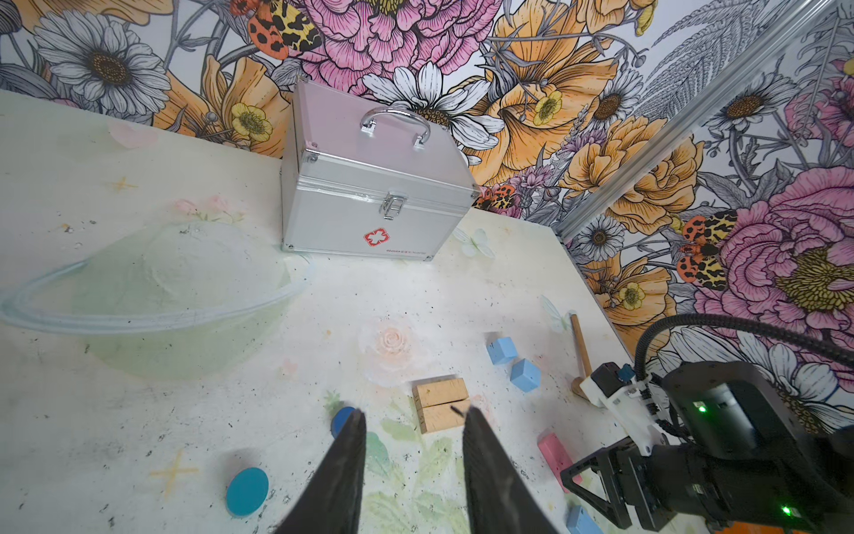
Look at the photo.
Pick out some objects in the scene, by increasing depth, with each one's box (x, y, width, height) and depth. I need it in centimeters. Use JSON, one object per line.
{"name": "blue round disc", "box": [226, 468, 43, 49], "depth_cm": 24.1}
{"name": "silver metal first-aid box", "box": [281, 80, 196, 181], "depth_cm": 35.7}
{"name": "wooden block", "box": [418, 399, 53, 34], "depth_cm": 36.5}
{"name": "wooden block", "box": [413, 379, 56, 31], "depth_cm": 37.4}
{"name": "blue cube", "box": [511, 359, 30, 33], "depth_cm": 44.8}
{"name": "blue cube", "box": [487, 337, 31, 28], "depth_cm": 45.8}

